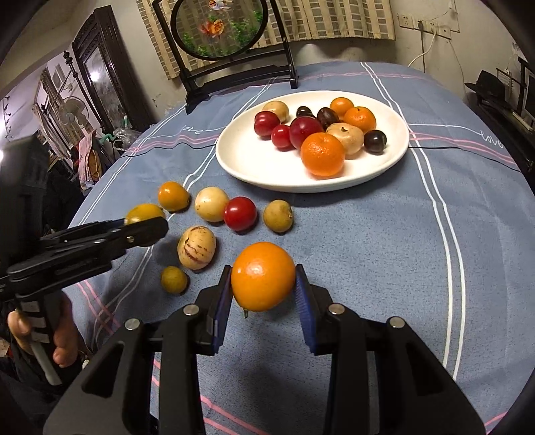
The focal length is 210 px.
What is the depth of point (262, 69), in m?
0.493
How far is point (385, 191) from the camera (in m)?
0.177
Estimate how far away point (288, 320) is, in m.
0.134
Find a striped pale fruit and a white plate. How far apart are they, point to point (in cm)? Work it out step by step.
Striped pale fruit: pixel (196, 247), depth ≈ 16.7 cm
White plate: pixel (247, 160), depth ≈ 26.2 cm
Gap in the image plane ≈ 10.6 cm
Depth gap = 26.2 − 16.7 = 9.5 cm
Distance = √(gap in the image plane² + depth gap²) = √(10.6² + 9.5²) = 14.2 cm
